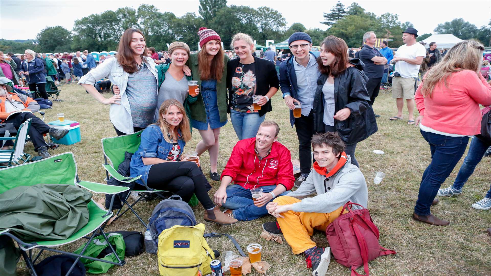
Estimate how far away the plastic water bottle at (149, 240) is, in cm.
256.8
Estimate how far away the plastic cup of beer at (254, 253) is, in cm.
238.3
